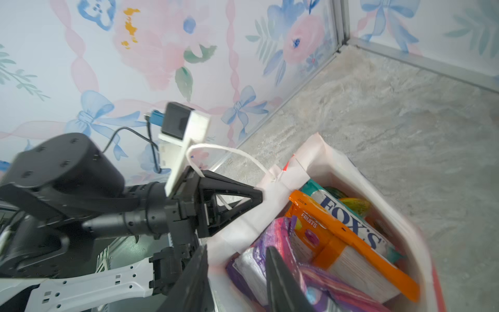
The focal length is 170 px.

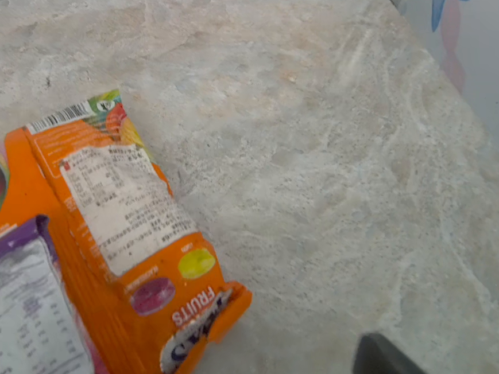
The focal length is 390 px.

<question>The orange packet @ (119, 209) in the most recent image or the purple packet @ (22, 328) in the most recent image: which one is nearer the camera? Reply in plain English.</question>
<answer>The purple packet is nearer the lens.</answer>
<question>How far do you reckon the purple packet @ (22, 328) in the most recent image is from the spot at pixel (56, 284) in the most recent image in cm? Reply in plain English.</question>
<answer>Around 1.6 cm.</answer>
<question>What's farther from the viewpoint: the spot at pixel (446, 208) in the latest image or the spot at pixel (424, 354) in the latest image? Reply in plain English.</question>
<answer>The spot at pixel (446, 208) in the latest image, by depth.</answer>
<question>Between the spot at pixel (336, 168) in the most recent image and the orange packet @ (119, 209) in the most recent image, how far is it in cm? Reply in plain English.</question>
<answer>roughly 14.6 cm</answer>
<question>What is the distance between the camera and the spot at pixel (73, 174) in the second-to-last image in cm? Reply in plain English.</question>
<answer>Roughly 14.2 cm.</answer>
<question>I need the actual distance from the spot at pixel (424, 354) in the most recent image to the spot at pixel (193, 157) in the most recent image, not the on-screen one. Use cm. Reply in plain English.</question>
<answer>Looks like 14.8 cm.</answer>
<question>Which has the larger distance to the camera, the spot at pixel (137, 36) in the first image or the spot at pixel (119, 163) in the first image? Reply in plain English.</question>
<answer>That would be the spot at pixel (119, 163) in the first image.</answer>
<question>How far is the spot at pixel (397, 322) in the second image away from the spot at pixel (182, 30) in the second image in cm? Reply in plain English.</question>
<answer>I'd say 23.4 cm.</answer>
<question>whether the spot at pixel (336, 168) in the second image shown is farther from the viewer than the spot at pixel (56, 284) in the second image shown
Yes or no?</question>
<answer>yes</answer>
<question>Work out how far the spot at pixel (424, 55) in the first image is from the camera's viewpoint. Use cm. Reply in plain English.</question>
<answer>I'd say 41.1 cm.</answer>
